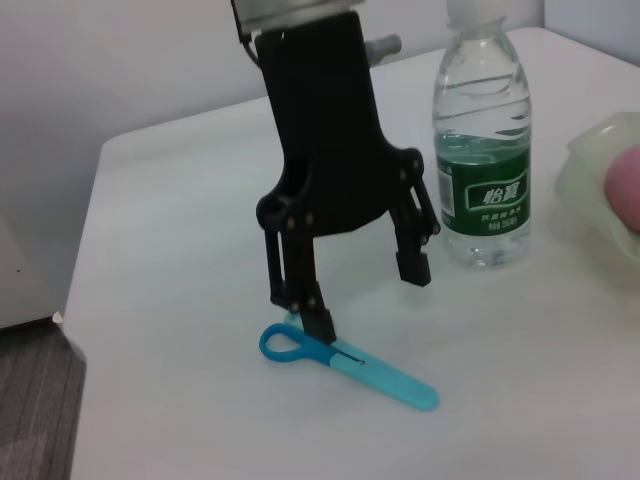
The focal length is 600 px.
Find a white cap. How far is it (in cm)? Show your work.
Position in the image: (467, 15)
Endpoints: (448, 14), (505, 14)
Size in pixels = 505 - 448 = 57 px
Real size: about 3.1 cm
Depth = focal length * real size / size in pixels = 600 * 3.1 / 57 = 32.6 cm
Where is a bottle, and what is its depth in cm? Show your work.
Position in the image: (481, 99)
Endpoints: (435, 134), (530, 134)
Size in pixels = 530 - 435 = 95 px
Real size: about 5.6 cm
Depth = focal length * real size / size in pixels = 600 * 5.6 / 95 = 35.4 cm
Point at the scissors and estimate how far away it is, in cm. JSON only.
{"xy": [338, 355], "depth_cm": 36.1}
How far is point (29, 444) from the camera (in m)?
1.227
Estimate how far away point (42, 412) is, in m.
1.303
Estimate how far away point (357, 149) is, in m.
0.303
